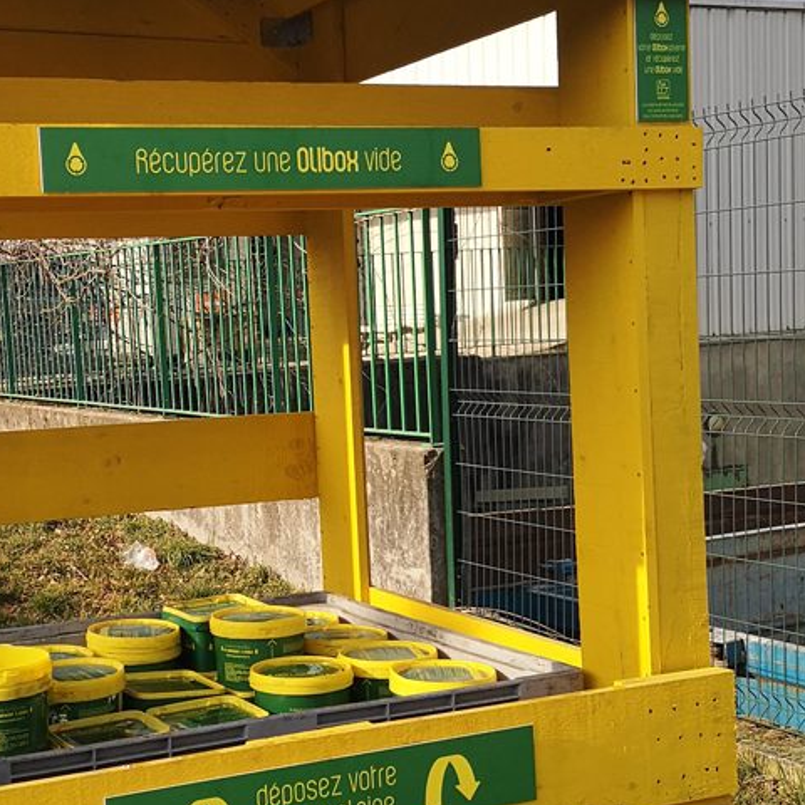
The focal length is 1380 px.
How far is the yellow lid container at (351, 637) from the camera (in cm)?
388.5
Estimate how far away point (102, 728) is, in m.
3.10
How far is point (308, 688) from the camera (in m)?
3.22
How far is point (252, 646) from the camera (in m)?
3.63
